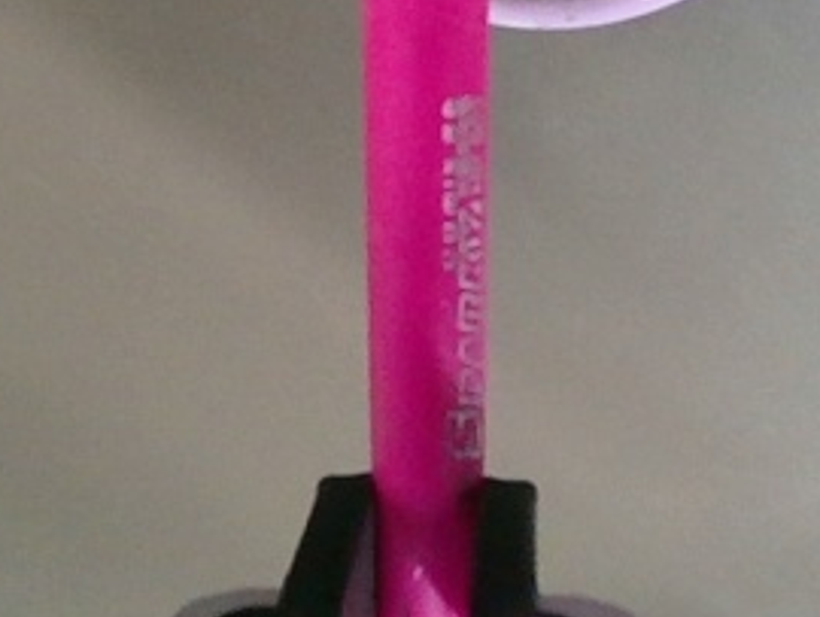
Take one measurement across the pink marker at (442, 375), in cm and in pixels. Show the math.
Physical size ≈ 1.3 cm
Endpoints: (372, 375), (484, 375)
Apparent size = 484 - 372 = 112 px
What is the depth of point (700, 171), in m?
0.367
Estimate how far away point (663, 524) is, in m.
0.513
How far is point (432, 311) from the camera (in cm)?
13.2
